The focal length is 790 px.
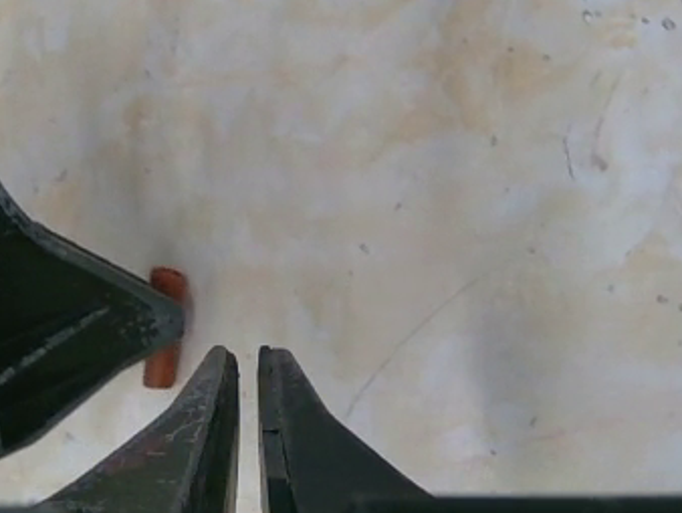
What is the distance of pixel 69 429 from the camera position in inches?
11.54

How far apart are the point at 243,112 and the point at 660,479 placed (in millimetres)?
170

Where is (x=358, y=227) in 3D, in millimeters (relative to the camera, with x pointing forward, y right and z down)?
(252, 5, -9)

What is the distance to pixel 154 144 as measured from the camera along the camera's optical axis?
0.285 meters

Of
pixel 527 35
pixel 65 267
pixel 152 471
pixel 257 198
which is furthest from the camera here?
pixel 257 198

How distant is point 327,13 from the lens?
261mm

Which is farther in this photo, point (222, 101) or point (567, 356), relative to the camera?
point (222, 101)

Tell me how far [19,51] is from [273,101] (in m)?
0.124

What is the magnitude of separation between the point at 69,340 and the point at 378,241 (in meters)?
0.098

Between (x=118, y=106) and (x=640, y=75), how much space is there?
18.0 cm

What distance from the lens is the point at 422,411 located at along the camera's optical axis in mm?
240

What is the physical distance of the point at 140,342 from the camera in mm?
247

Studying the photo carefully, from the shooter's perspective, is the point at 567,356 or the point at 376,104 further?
the point at 376,104

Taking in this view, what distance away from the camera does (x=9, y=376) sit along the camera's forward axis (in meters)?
0.207

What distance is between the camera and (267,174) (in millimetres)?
266

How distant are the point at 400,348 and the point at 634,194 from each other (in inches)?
3.11

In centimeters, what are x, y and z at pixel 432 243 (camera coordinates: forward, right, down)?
(24.2, 2.7, -0.4)

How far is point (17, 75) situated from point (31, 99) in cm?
1.4

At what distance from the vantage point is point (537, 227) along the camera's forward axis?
0.231 meters

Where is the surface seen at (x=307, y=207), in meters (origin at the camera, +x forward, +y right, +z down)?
(0.259, -0.011, -0.016)

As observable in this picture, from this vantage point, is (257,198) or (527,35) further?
(257,198)

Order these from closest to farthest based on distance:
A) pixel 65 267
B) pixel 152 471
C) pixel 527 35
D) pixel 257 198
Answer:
pixel 152 471
pixel 65 267
pixel 527 35
pixel 257 198

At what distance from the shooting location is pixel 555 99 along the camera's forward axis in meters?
0.231
